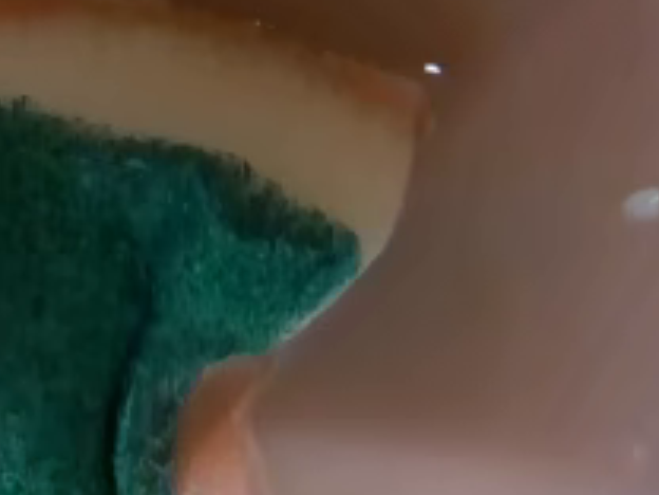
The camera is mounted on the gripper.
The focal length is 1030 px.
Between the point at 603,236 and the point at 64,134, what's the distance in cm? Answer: 5.9
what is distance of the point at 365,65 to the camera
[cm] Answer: 10.3
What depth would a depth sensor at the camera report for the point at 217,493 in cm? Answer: 11.5
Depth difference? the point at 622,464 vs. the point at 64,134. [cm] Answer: 4.8
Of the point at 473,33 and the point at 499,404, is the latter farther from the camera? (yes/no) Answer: Yes
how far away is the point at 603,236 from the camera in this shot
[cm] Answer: 11.4
